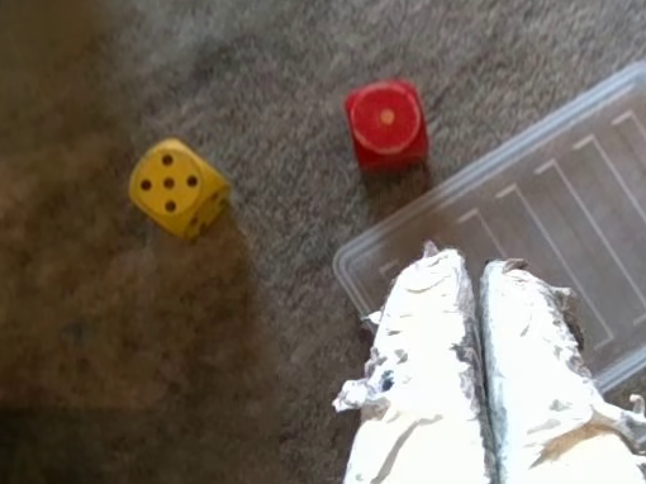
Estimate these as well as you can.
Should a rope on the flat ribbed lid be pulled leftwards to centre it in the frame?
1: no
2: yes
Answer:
2: yes
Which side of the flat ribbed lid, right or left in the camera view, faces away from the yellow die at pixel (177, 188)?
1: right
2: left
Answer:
1: right
